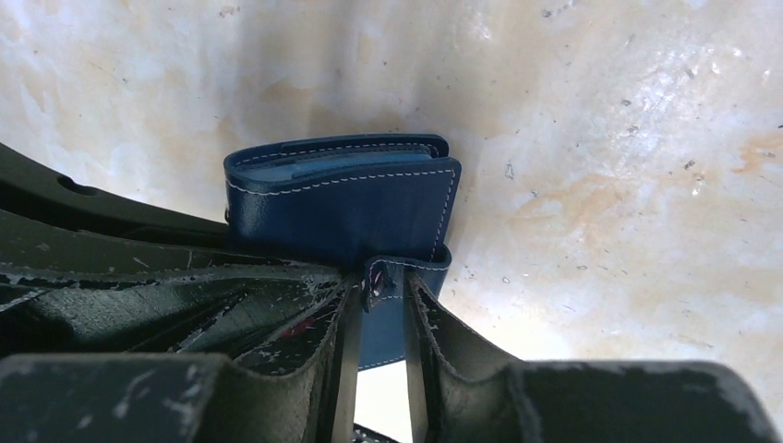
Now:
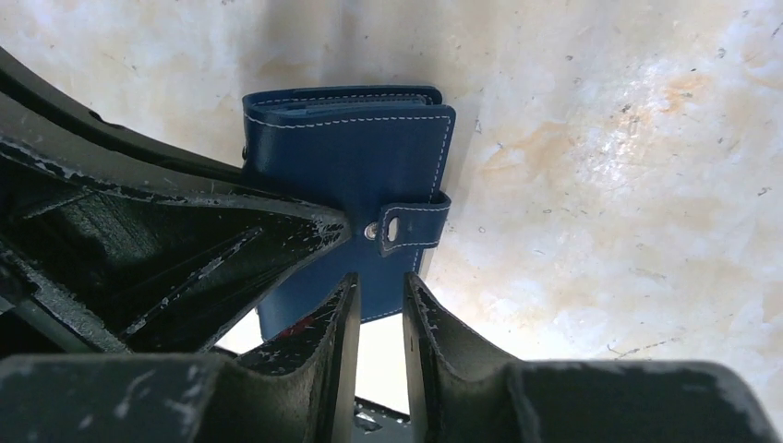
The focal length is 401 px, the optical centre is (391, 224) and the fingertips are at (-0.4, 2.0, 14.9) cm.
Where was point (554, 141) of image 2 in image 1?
[598, 194]
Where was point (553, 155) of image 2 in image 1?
[595, 209]
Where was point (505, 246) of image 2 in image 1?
[530, 299]
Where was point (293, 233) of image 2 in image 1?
[281, 294]
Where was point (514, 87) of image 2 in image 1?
[557, 131]
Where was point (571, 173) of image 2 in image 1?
[614, 229]
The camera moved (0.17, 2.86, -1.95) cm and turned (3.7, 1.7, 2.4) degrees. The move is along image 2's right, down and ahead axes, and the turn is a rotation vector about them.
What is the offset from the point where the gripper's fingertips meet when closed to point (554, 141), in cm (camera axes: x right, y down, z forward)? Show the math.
Same point in image 1: (598, 194)
Lens distortion: small
With the camera's turn undone = (598, 194) rotated by (-3.7, -1.7, -2.4) degrees = (582, 212)
Shift in y = 212 - 141 = 71 px
Pixels from centre = 212 - 224 = -12 px
Depth = (focal length · move down - pixels from centre · move ahead) / shift = (401 · 2.86 - (-12) · (-1.95)) / 71 = (1146.86 - 23.4) / 71 = 1123.46 / 71 = 15.8 cm
Right of the camera = (x - centre x) · depth / focal length = (554 - 391) · 15.8 / 401 = 6.4 cm
Down from the camera = (y - centre y) · depth / focal length = (141 - 224) · 15.8 / 401 = -3.3 cm
From the fingertips = (right, down, depth) - fingertips = (6.4, -3.3, 15.8) - (-0.4, 2.0, 14.9) = (6.8, -5.3, 0.9) cm
Would the fingertips close on that exact spot? no
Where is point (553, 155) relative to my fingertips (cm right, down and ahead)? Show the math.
Same point in image 1: (595, 209)
Lens distortion: small
With the camera's turn undone = (595, 209) rotated by (-3.7, -1.7, -2.4) degrees = (580, 227)
Shift in y = 227 - 155 = 72 px
Pixels from centre = 227 - 224 = 3 px
Depth = (focal length · move down - pixels from centre · move ahead) / shift = (401 · 2.86 - 3 · (-1.95)) / 72 = (1146.86 - (-5.85)) / 72 = 1152.71 / 72 = 16.0 cm
Right of the camera = (x - centre x) · depth / focal length = (553 - 391) · 16.0 / 401 = 6.5 cm
Down from the camera = (y - centre y) · depth / focal length = (155 - 224) · 16.0 / 401 = -2.8 cm
From the fingertips = (right, down, depth) - fingertips = (6.5, -2.8, 16.0) - (-0.4, 2.0, 14.9) = (6.9, -4.8, 1.1) cm
Would the fingertips close on that exact spot? no
